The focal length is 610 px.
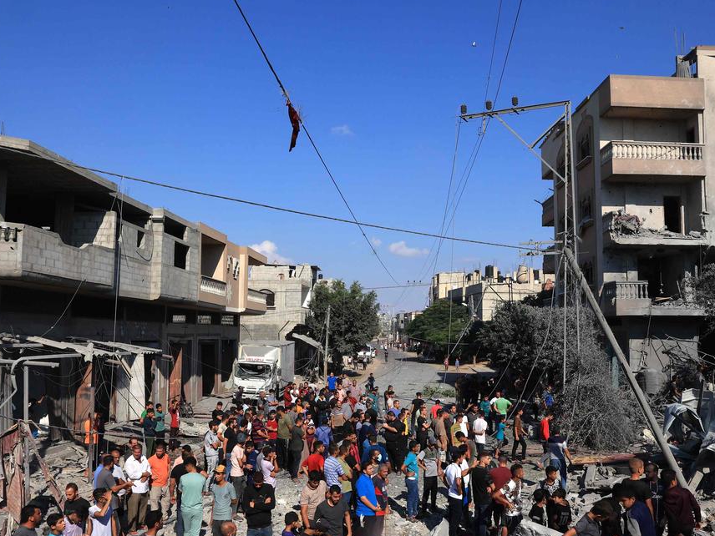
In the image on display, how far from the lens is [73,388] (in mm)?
16861

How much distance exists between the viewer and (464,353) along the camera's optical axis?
5863 centimetres

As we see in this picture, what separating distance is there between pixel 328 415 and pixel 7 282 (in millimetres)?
8360

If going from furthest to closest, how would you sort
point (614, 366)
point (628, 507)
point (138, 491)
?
point (614, 366) > point (138, 491) > point (628, 507)

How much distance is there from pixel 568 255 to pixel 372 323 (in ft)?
99.0

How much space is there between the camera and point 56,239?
1402 centimetres

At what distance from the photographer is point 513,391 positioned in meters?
26.7

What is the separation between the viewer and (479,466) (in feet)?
29.9

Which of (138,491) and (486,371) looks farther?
(486,371)

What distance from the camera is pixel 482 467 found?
897 centimetres

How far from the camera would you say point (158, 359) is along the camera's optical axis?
73.4 feet

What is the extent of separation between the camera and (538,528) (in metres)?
7.12

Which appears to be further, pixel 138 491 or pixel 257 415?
pixel 257 415

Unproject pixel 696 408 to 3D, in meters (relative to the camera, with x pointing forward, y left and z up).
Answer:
(14.61, -8.06, -3.36)

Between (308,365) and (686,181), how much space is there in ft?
80.0

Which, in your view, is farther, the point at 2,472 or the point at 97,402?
the point at 97,402

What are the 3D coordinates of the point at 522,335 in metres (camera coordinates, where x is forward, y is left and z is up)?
(26.78, -7.20, -2.95)

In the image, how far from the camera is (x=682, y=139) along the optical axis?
2633 cm

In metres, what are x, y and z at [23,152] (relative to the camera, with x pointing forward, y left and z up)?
(12.70, 6.96, 2.41)

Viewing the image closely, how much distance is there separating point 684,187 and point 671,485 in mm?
21970

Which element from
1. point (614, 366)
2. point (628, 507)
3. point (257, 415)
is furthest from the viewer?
point (614, 366)

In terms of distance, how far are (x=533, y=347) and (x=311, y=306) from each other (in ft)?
64.6

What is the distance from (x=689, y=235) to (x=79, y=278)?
22.5m
